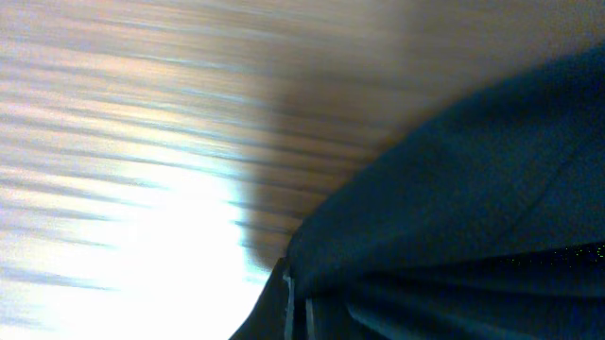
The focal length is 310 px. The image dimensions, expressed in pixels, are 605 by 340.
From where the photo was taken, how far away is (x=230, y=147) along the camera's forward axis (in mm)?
94

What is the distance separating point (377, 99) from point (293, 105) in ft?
0.081

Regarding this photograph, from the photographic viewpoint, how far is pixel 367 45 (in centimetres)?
8.7

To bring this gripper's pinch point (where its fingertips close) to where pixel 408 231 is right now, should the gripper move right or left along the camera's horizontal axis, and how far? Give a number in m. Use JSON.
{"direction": "right", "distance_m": 0.031}

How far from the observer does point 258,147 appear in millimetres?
94

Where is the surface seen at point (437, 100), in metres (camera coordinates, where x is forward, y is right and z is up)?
(0.089, 0.040, 0.020)

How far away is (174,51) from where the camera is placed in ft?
0.294

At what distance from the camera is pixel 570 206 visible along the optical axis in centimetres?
8.7

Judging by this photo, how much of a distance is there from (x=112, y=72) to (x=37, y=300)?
84mm

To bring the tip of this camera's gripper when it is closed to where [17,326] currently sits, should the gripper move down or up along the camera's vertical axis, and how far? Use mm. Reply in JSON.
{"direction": "down", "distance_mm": 21}

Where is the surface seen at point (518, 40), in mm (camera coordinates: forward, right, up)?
(86, 62, 36)

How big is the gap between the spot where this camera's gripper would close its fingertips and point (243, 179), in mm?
36

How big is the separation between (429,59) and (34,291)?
0.149m

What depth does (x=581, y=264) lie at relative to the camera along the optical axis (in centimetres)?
9.0

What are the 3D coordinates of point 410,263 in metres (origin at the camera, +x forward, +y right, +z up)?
(0.089, 0.032, -0.028)

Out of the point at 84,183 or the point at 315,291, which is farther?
the point at 84,183

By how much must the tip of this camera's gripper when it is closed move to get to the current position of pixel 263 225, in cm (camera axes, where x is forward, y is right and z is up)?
(0.3, -1.1, 1.7)

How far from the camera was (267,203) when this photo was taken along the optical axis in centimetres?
9.6

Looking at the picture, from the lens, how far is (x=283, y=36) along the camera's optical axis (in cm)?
8.8

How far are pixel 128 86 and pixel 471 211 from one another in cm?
10.8

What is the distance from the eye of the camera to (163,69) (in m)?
0.091

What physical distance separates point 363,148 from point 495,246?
4.8cm

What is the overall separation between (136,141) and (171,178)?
0.016 meters

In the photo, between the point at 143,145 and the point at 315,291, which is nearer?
the point at 315,291
